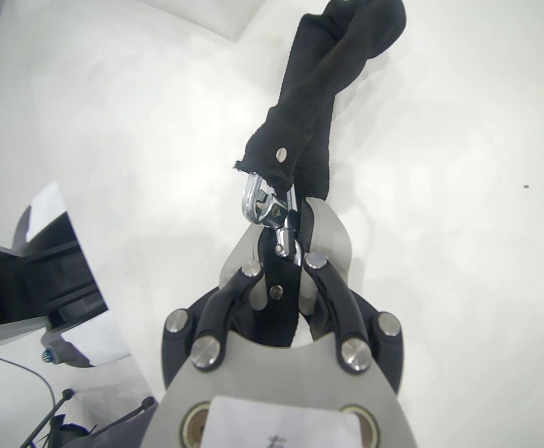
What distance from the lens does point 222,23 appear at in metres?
0.146

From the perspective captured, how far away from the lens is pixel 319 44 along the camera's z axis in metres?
0.121

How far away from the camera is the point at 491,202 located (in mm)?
124

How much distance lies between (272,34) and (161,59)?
9.8 cm

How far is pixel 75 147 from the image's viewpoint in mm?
181

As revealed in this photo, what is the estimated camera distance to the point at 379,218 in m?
0.137

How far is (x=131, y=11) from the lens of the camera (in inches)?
6.67

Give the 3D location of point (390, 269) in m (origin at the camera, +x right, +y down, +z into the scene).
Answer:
(0.076, 0.035, 0.136)

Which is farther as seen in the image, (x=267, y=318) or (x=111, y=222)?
(x=111, y=222)

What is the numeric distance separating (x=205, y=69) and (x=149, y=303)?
0.656 feet

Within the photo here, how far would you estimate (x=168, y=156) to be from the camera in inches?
6.44

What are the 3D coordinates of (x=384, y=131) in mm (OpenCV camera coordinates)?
(72, -58, 135)

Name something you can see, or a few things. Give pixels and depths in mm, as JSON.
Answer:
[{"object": "chrome link", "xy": [259, 208], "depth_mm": 89}]

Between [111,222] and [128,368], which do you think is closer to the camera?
[111,222]

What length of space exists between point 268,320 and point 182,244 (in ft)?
0.324

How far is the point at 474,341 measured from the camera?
126mm

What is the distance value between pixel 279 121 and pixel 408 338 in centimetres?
15.8

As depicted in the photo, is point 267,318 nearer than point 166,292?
Yes
